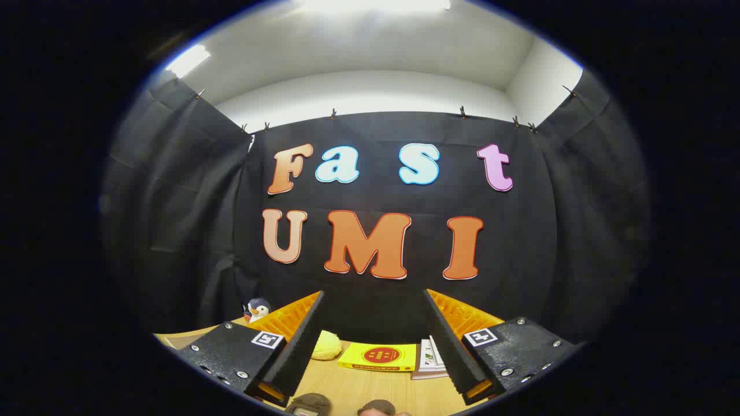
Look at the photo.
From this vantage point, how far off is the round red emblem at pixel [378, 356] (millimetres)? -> 481 millimeters
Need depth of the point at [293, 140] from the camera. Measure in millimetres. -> 1007 millimeters
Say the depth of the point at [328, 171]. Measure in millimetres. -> 903 millimeters
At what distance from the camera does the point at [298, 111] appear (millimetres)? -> 1205 millimeters
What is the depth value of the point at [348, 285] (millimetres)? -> 775 millimeters
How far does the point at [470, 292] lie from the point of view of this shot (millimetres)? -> 684 millimeters
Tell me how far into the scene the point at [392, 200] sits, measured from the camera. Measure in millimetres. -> 816 millimeters
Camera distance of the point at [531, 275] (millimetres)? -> 639 millimeters
